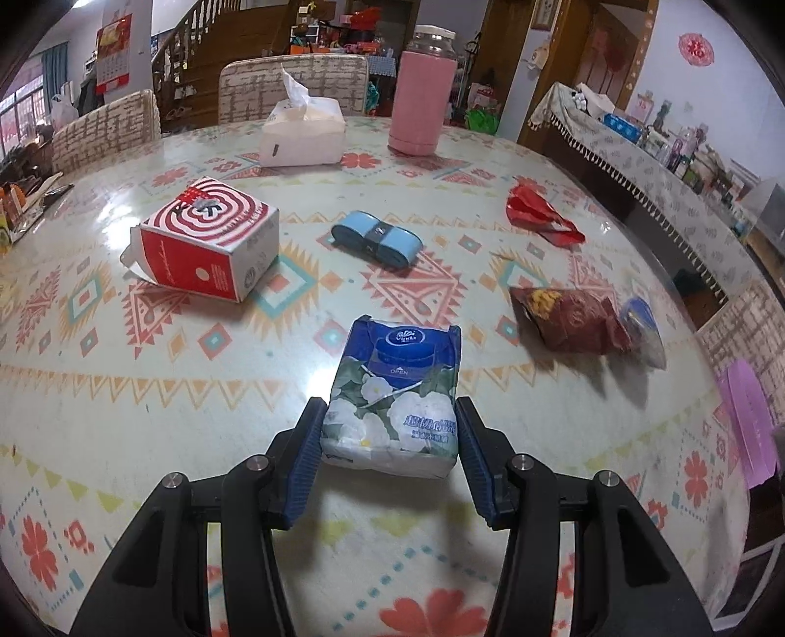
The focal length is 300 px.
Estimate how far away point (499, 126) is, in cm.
242.2
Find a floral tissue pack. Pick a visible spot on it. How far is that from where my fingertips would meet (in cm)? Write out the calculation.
Where the fingertips would meet: at (390, 404), depth ≈ 13.1 cm
Floral tissue pack: at (391, 414), depth ≈ 10.7 cm
Ahead = object depth - fingertip depth = 10.7 - 13.1 = -2.4 cm
Right of the fingertips ≈ 0.0 cm
Down from the fingertips ≈ -0.2 cm
Distance = √(ahead² + right² + down²) = √((-2.4)² + 0.0² + (-0.2)²) = 2.4 cm
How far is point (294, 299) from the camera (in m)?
0.182
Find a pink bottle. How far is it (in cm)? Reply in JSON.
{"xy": [423, 98], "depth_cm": 28.9}
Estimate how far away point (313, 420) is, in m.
0.100
